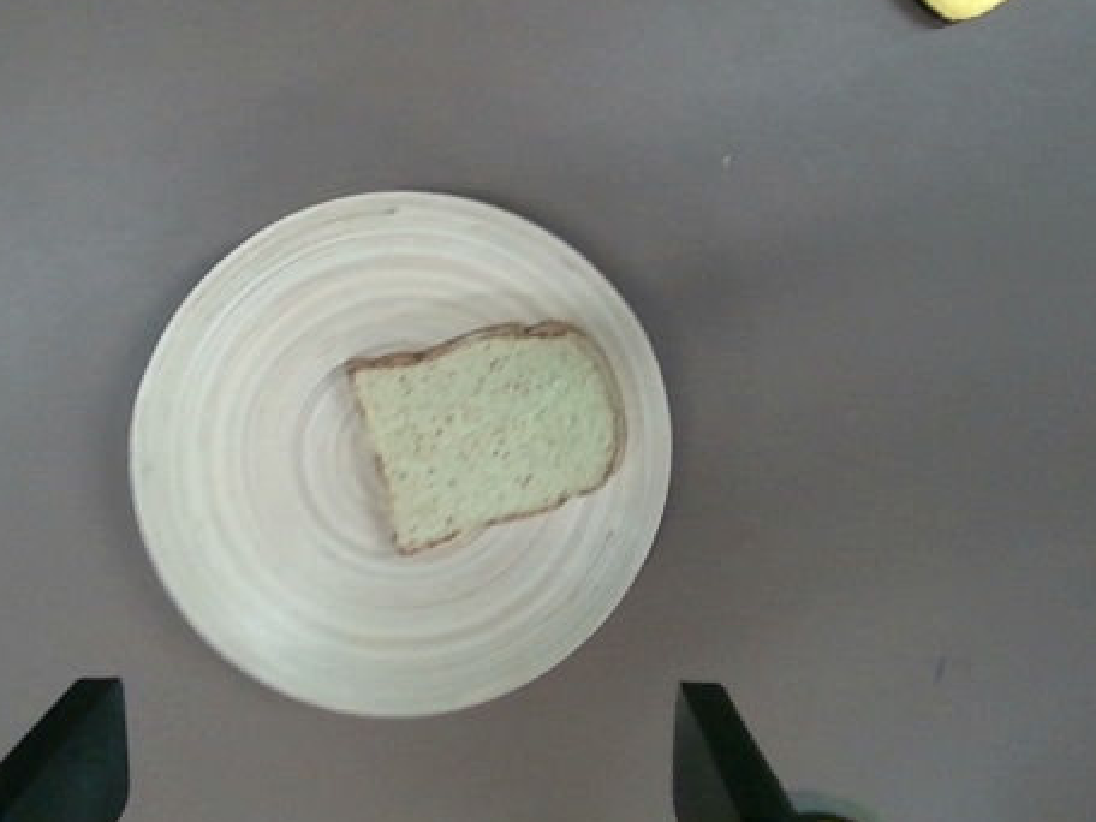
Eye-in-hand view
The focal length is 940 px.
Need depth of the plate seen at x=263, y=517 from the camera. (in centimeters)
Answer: Looks like 54.0 centimeters.
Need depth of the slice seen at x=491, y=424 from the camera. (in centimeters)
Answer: Looks like 52.8 centimeters.
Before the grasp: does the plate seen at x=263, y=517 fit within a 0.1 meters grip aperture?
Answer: no
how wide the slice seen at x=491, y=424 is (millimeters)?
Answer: About 141 millimeters, judging by the image.
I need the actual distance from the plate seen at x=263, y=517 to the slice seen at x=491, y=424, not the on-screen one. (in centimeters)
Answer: approx 14.3 centimeters
